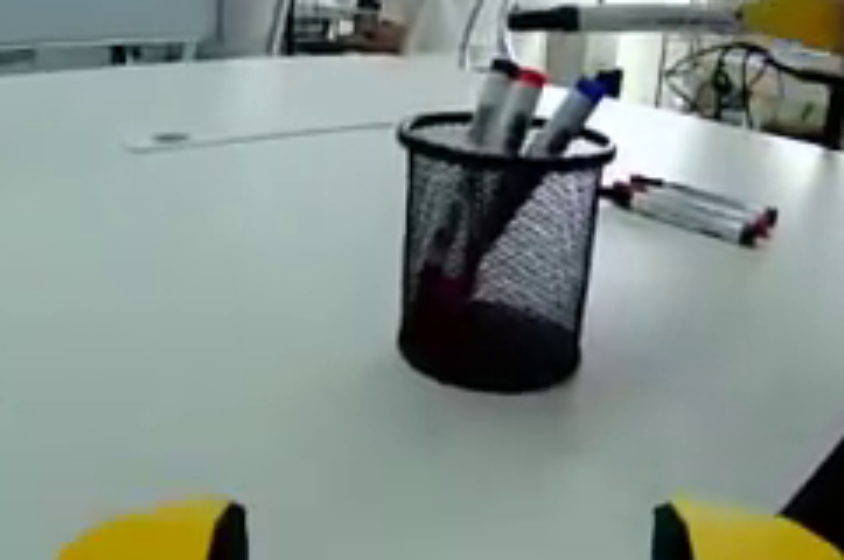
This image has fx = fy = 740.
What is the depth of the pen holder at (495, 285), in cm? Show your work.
Physical span: about 7.7 cm
Opposite edges: (402, 242), (590, 268)
Span in the image = sqrt((590 - 402)^2 + (268 - 242)^2) = 190 px
Distance = focal length * physical span / span in the image = 740 * 7.7 / 190 = 30.0 cm
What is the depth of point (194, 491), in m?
0.220
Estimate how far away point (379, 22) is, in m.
3.415
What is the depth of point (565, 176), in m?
0.274
